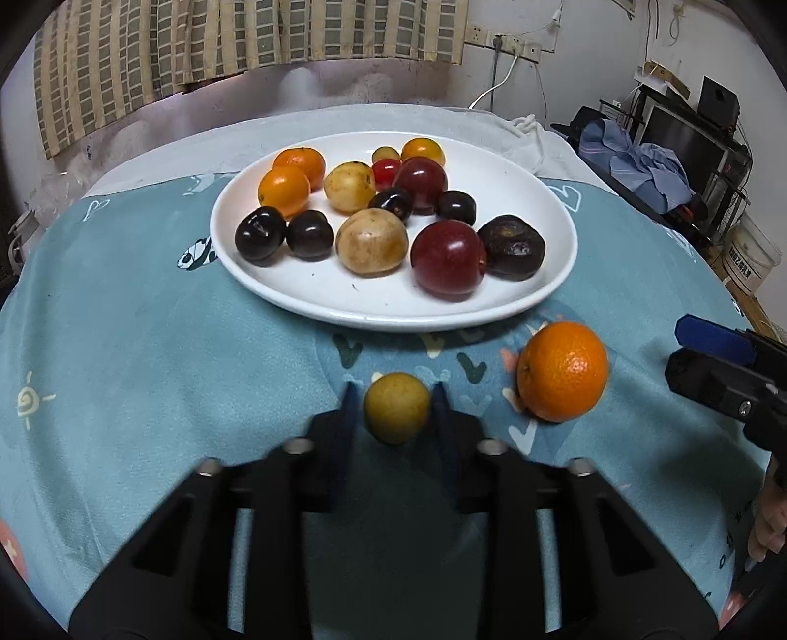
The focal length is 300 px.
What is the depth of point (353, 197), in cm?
19.4
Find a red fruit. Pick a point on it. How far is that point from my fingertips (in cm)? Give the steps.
Where the fingertips would meet: at (392, 391), depth ≈ 13.1 cm
Red fruit: at (446, 254), depth ≈ 13.9 cm
Forward = object depth − fingertip depth = 13.9 − 13.1 = 0.8 cm
Right of the fingertips ≈ 2.5 cm
Down from the fingertips ≈ -6.2 cm
Distance = √(forward² + right² + down²) = √(0.8² + 2.5² + (-6.2)²) = 6.7 cm
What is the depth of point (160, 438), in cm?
10.1
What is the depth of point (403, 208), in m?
0.188
